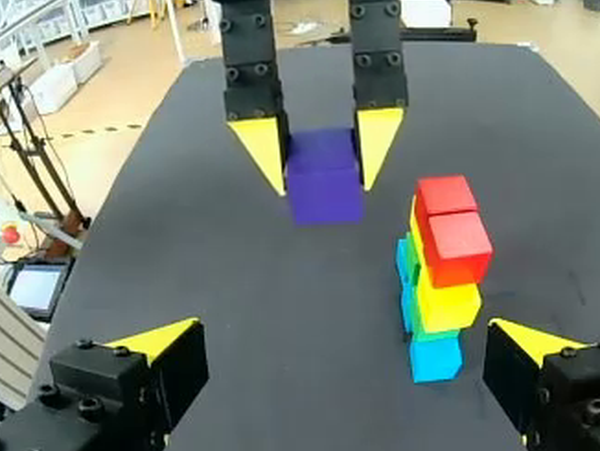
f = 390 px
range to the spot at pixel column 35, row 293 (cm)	84.0
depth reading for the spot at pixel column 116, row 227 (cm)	40.7
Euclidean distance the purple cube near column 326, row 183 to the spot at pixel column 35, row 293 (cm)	100.4
